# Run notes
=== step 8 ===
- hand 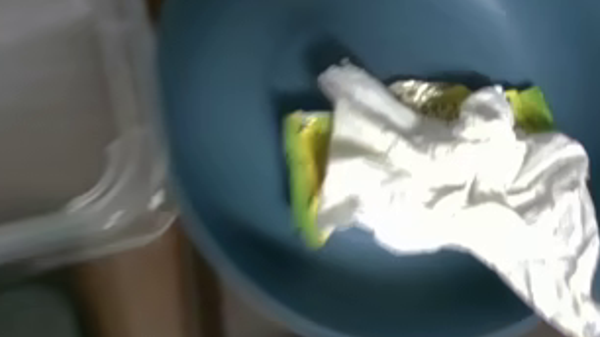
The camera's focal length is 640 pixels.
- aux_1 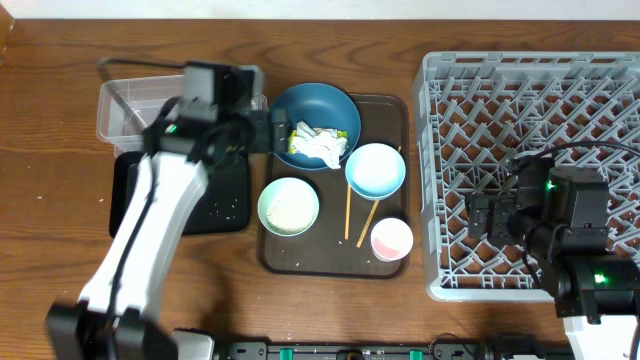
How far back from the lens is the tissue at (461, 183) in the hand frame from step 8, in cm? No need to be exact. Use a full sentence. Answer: The image puts the tissue at (461, 183) in the hand frame from step 8 at a depth of 25 centimeters.
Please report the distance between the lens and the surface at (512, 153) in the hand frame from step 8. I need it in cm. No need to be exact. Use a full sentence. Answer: The image puts the surface at (512, 153) in the hand frame from step 8 at a depth of 26 centimeters.
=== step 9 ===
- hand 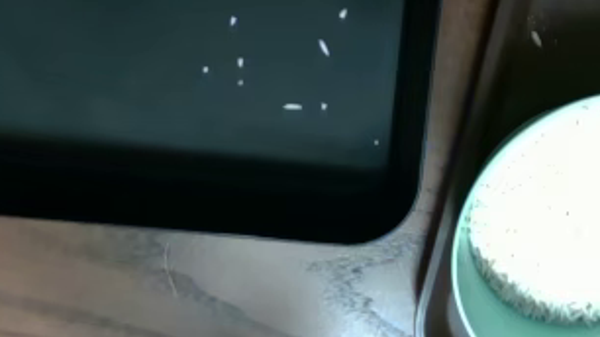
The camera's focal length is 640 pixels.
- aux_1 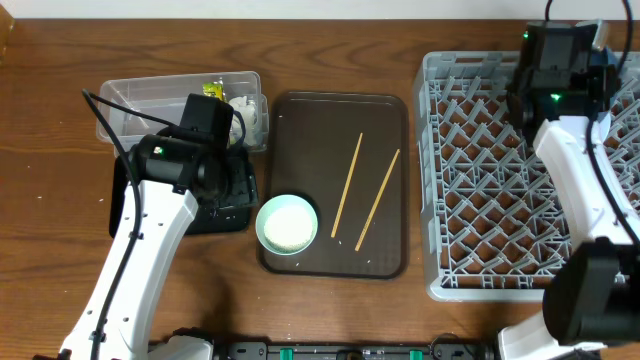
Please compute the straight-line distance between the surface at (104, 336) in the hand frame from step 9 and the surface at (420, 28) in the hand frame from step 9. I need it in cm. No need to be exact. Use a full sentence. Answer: The distance of the surface at (104, 336) in the hand frame from step 9 from the surface at (420, 28) in the hand frame from step 9 is about 19 centimeters.
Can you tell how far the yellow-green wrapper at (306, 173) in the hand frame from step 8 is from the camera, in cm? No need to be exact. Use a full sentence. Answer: The image puts the yellow-green wrapper at (306, 173) in the hand frame from step 8 at a depth of 26 centimeters.
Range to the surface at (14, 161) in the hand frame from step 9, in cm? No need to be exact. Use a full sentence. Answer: The image puts the surface at (14, 161) in the hand frame from step 9 at a depth of 27 centimeters.
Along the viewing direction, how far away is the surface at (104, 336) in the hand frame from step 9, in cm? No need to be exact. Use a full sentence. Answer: The scene depth at the surface at (104, 336) in the hand frame from step 9 is 29 centimeters.
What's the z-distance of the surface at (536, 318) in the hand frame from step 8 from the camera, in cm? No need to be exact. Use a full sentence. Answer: The distance between the camera and the surface at (536, 318) in the hand frame from step 8 comes out to 24 centimeters.
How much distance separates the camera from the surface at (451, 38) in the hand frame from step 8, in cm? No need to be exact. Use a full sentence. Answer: The range from the camera to the surface at (451, 38) in the hand frame from step 8 is 30 centimeters.
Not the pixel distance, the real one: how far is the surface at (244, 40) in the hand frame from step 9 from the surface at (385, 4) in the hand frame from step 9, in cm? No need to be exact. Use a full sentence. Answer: The estimated distance from the surface at (385, 4) in the hand frame from step 9 to the surface at (244, 40) in the hand frame from step 9 is 6 centimeters.
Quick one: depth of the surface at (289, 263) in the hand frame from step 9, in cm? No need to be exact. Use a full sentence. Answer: The surface at (289, 263) in the hand frame from step 9 appears at a camera distance of 28 centimeters.
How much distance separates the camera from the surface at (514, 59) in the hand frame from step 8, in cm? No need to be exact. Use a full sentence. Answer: The scene depth at the surface at (514, 59) in the hand frame from step 8 is 29 centimeters.
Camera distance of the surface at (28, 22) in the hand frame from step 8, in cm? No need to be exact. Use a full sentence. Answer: The z-distance from the camera to the surface at (28, 22) in the hand frame from step 8 is 27 centimeters.
